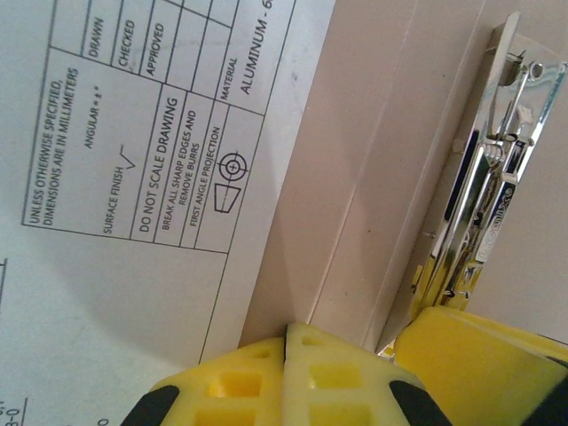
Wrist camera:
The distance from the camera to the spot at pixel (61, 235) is 0.067m.
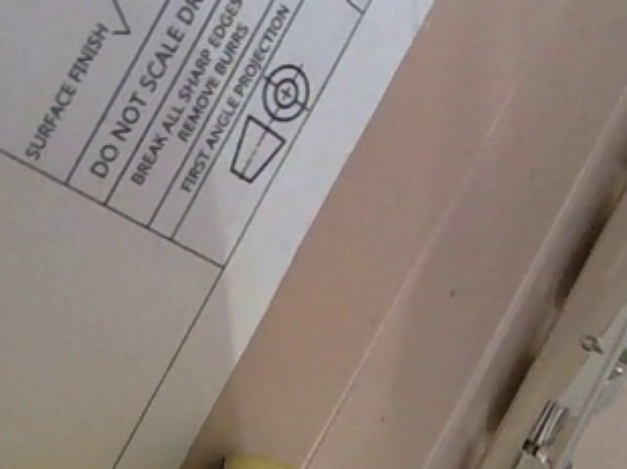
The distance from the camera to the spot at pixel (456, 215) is 0.100m.
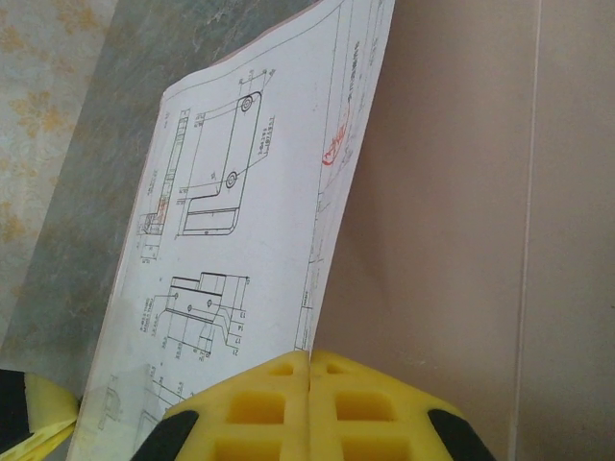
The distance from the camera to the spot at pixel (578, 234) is 0.080m.
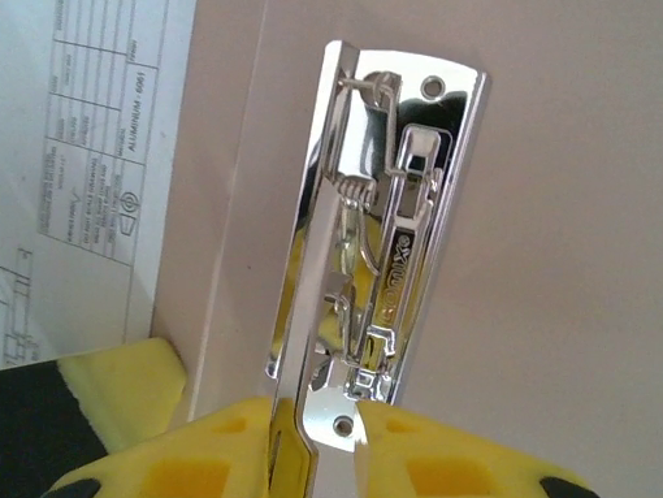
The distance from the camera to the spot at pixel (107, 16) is 0.137m.
